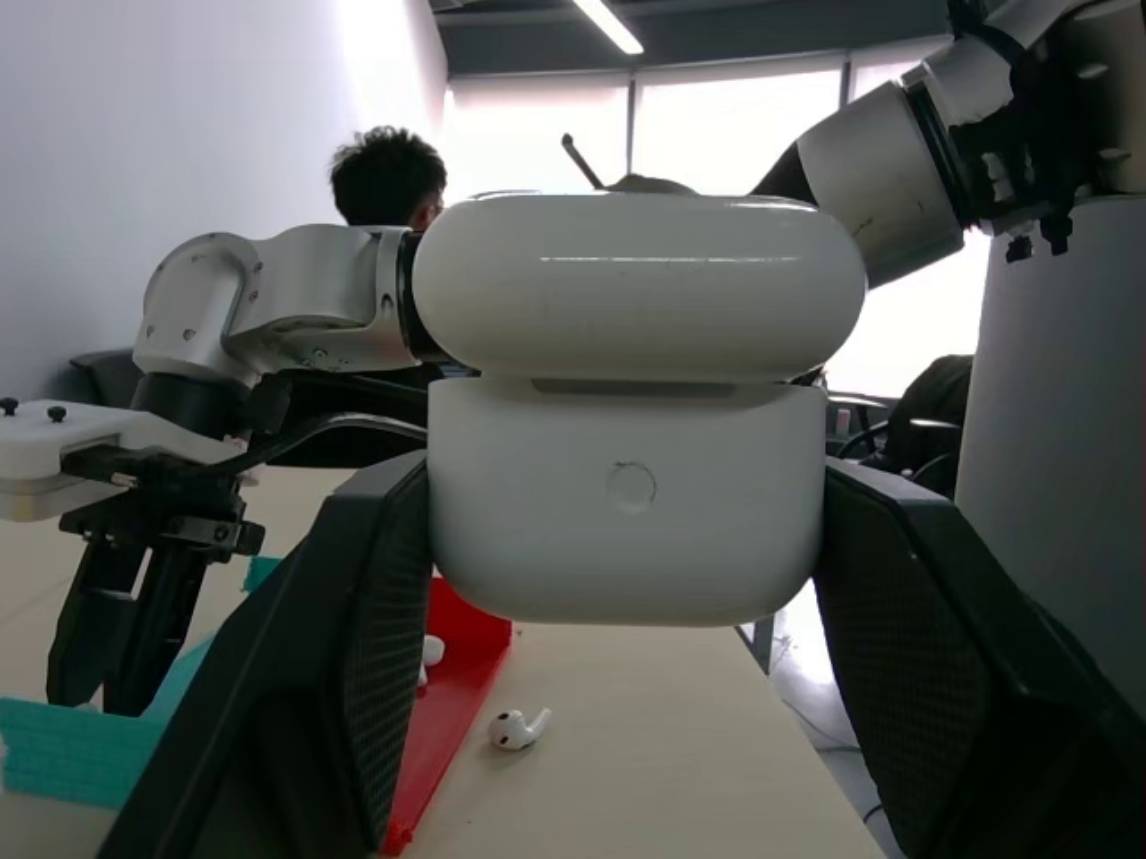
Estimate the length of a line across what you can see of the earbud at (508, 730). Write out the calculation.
Physical size ≈ 2.6 cm
Endpoints: (489, 732), (543, 729)
Size in pixels = √((543 − 489)² + (732 − 729)²) = 54 px
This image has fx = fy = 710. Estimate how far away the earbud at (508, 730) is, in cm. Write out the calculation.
Distance from the camera = focal length × physical size / size in pixels = 710 × 2.6 / 54 = 34.2 cm
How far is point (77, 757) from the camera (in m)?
0.270
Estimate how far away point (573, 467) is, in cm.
8.6
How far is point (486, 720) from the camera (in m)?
0.362
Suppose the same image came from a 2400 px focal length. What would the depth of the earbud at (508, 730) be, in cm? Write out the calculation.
Distance from the camera = focal length × physical size / size in pixels = 2400 × 2.6 / 54 = 115.6 cm
